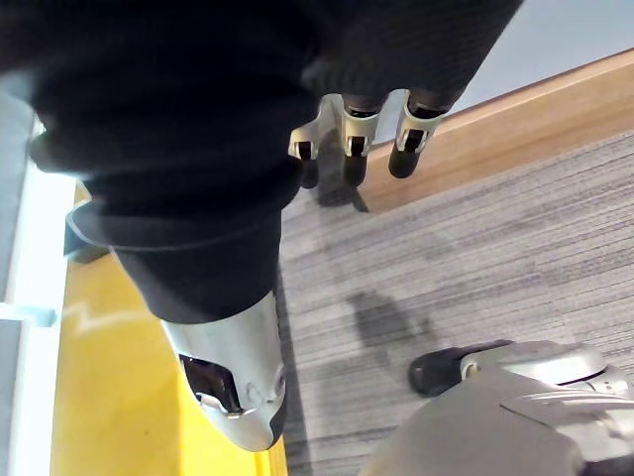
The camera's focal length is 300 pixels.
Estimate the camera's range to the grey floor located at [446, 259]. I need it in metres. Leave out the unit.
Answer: 0.568
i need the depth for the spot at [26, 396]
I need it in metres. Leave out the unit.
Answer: 0.776
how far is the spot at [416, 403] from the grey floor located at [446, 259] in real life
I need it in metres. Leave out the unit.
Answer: 0.263
